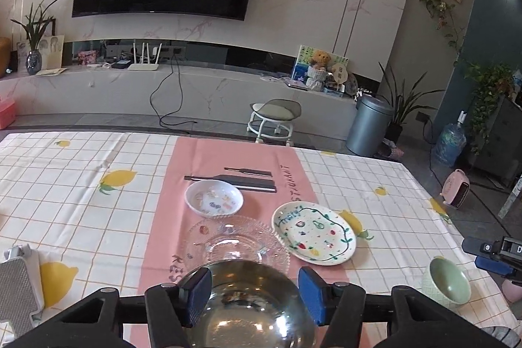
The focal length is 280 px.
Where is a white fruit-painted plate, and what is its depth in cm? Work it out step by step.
Location: (313, 233)
Edges: (272, 216), (354, 250)
Apparent size = √((354 − 272)² + (250 − 216)²) = 89 px
Real size ≈ 14.2 cm
Distance = focal length × real size / apparent size = 280 × 14.2 / 89 = 44.7 cm
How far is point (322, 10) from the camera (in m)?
1.523
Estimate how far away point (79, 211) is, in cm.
37.6
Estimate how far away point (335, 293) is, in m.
0.101
